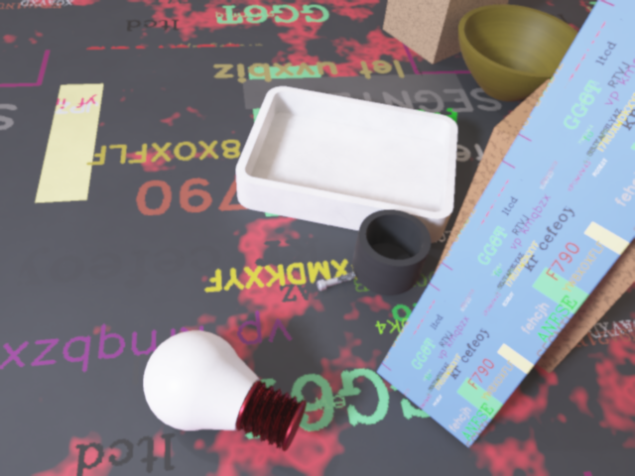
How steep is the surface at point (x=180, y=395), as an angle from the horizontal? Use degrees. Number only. 42
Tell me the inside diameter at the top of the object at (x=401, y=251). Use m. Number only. 0.035
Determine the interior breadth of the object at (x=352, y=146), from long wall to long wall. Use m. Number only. 0.094
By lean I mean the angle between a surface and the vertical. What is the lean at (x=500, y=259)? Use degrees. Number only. 26
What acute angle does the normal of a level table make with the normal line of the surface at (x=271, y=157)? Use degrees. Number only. 0
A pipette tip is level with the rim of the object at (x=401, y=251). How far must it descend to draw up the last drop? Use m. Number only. 0.029
